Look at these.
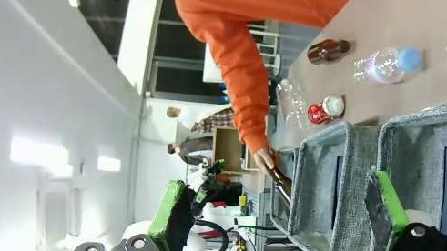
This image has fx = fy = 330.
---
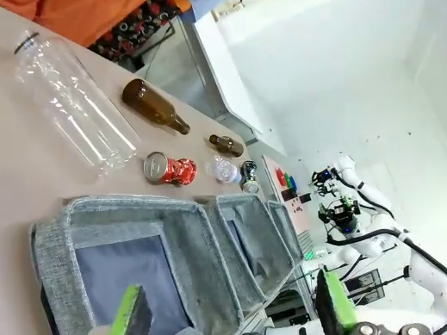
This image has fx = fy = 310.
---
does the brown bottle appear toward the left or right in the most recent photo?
left

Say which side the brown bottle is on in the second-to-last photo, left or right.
right

